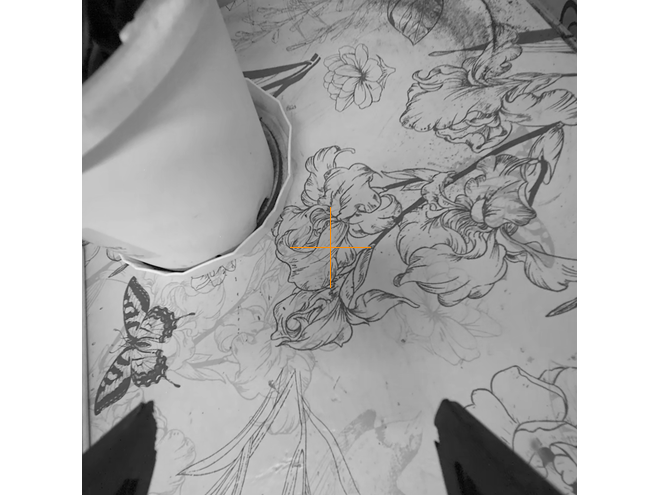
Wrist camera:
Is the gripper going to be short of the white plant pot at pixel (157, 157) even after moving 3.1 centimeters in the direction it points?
Yes
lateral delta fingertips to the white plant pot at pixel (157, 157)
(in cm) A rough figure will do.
6 centimeters left
